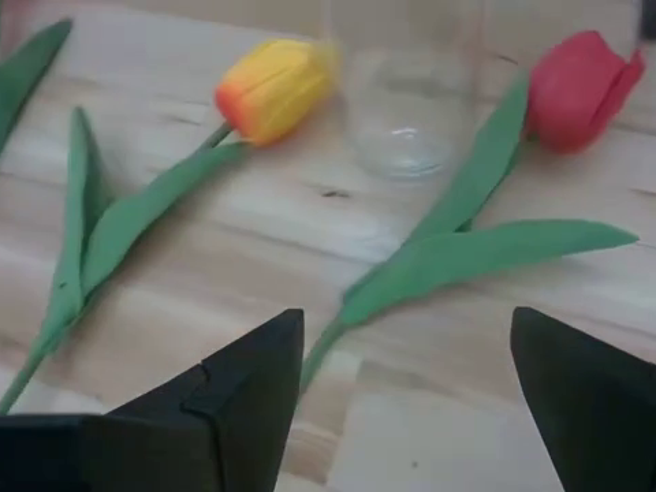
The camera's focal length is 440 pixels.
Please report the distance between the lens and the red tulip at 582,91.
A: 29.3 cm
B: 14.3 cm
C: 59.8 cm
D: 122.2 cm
B

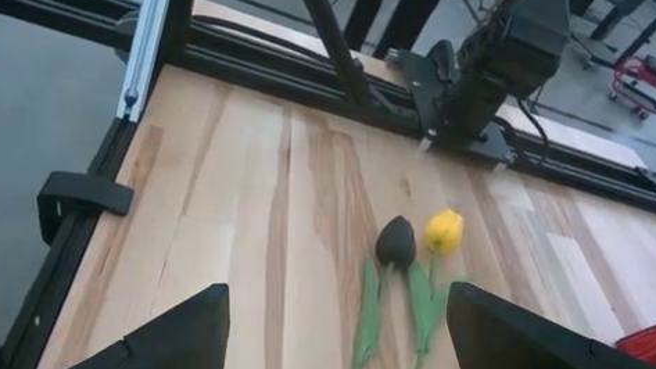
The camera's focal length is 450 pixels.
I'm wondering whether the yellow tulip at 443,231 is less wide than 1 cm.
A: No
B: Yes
A

